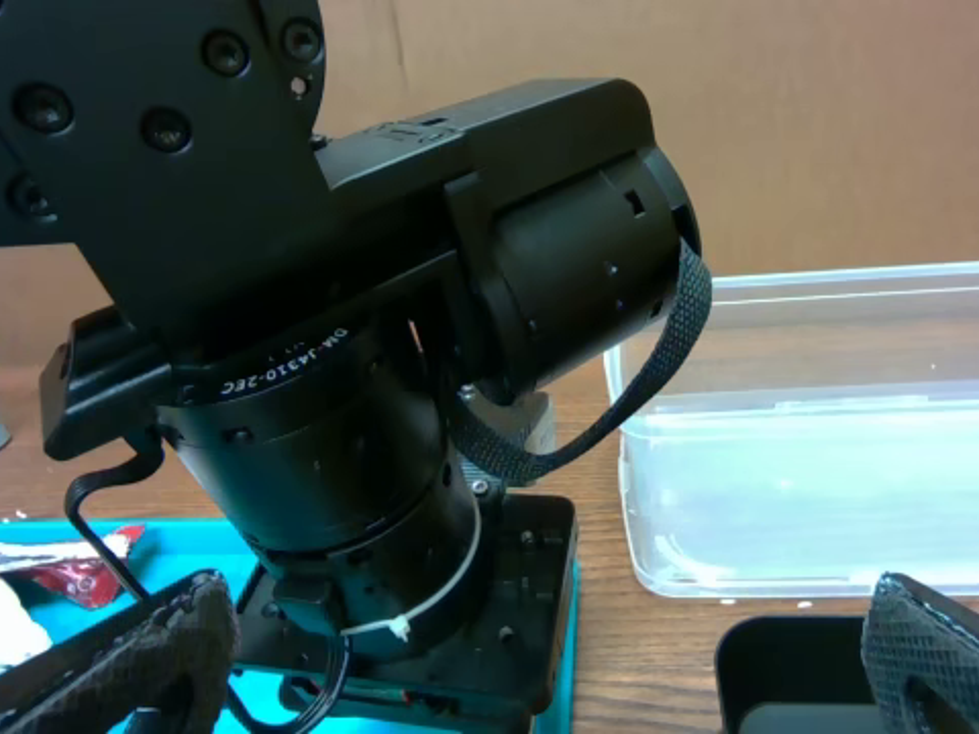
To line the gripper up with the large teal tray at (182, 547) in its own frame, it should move 22.2 cm to the left and 19.5 cm down.
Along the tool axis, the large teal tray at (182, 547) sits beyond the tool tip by 24.3 cm.
